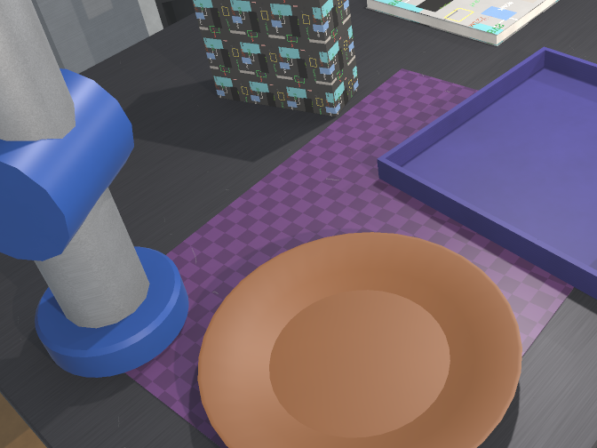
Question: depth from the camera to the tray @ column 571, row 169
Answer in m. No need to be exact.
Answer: Estimated at 0.69 m.

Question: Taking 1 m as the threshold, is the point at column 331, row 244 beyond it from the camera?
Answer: No.

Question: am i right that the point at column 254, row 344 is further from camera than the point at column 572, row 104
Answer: No.

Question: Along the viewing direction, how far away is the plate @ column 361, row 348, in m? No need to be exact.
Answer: It's about 0.57 m away.

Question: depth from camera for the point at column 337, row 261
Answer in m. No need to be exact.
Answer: Roughly 0.63 m from the viewpoint.

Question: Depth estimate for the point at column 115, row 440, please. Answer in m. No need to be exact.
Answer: It's 0.55 m away.

